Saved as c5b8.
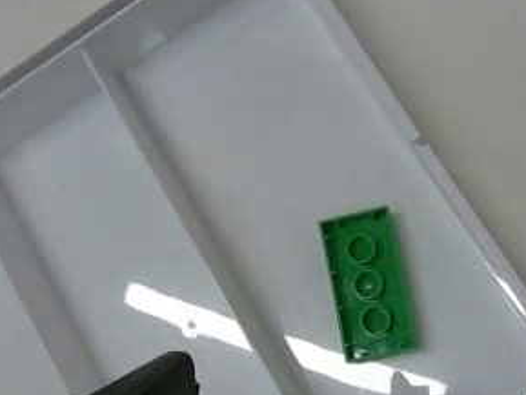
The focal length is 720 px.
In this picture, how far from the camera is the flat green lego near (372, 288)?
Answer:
About 30.8 cm.
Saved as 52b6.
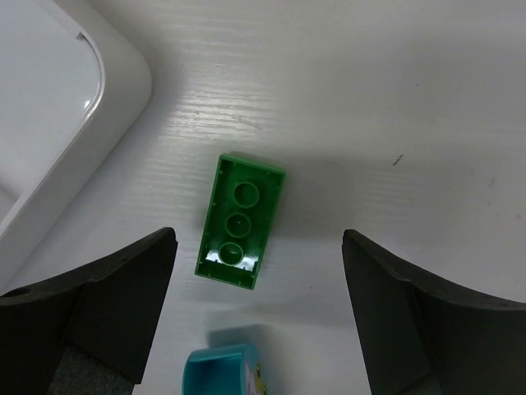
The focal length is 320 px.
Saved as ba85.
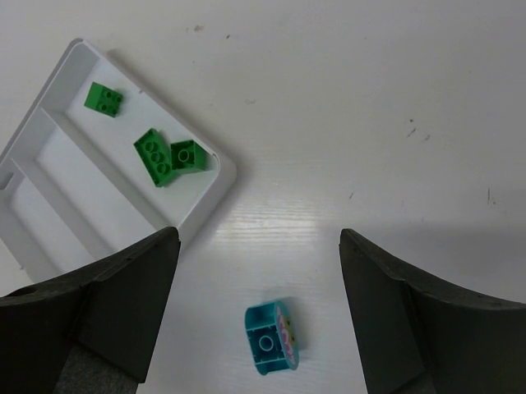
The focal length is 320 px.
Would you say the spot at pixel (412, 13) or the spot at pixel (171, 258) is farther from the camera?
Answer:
The spot at pixel (412, 13).
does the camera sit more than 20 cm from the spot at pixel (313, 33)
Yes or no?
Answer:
Yes.
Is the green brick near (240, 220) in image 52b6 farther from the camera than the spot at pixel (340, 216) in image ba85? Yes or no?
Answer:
No.
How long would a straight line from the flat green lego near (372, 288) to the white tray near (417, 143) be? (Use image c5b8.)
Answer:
About 6.6 cm.
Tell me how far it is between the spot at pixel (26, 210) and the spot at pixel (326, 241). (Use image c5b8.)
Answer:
About 15.5 cm.
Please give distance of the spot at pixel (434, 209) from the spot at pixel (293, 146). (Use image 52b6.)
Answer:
About 7.7 cm.
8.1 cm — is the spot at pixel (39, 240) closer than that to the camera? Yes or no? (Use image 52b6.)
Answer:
No.
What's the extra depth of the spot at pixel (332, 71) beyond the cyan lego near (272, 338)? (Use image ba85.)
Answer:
About 4.3 cm.
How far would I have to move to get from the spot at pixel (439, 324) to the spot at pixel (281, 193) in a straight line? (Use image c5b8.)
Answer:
About 9.5 cm.
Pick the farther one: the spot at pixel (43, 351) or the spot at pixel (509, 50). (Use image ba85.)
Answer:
The spot at pixel (509, 50).
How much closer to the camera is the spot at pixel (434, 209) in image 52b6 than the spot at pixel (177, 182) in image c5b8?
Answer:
19.6 cm.
